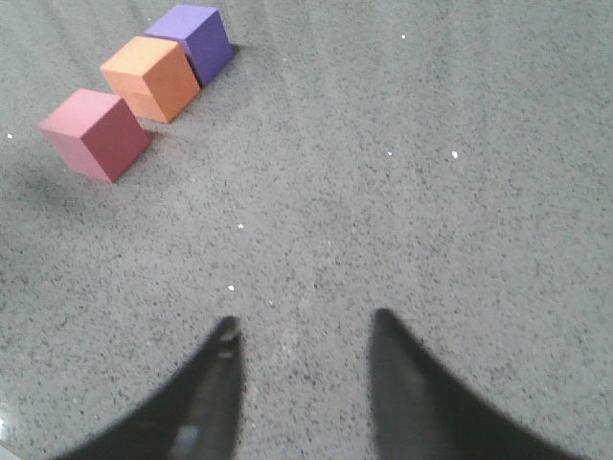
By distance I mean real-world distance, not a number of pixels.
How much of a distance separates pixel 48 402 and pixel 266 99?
33.3 centimetres

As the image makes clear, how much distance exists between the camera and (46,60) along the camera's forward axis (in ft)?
2.132

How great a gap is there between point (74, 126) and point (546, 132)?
406 mm

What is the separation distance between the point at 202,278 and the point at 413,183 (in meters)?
0.184

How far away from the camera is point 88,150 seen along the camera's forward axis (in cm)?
42.5

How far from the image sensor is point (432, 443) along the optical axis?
0.093m

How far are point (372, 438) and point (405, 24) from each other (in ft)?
1.436

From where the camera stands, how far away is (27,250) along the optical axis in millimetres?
423

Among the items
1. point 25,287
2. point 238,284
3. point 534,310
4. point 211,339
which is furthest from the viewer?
point 25,287

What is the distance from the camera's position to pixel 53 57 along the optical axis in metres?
0.650

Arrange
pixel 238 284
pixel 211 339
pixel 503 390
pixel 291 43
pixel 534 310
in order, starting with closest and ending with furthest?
pixel 503 390 < pixel 211 339 < pixel 534 310 < pixel 238 284 < pixel 291 43

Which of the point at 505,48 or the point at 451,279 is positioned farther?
the point at 505,48

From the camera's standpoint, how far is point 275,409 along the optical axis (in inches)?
11.48

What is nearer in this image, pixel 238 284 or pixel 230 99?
pixel 238 284

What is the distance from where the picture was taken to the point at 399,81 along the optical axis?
1.542 ft

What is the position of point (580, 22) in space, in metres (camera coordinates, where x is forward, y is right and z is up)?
(0.473, 0.276, 0.195)

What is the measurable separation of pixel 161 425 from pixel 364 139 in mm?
360

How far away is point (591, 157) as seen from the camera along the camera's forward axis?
0.365 metres

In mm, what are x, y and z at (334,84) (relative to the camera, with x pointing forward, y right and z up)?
(489, 32, 139)

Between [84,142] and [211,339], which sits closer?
[211,339]

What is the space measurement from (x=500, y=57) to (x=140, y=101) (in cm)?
36.5

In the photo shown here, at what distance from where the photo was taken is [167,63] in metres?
0.479

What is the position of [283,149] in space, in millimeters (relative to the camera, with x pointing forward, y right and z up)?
(441, -18, 65)
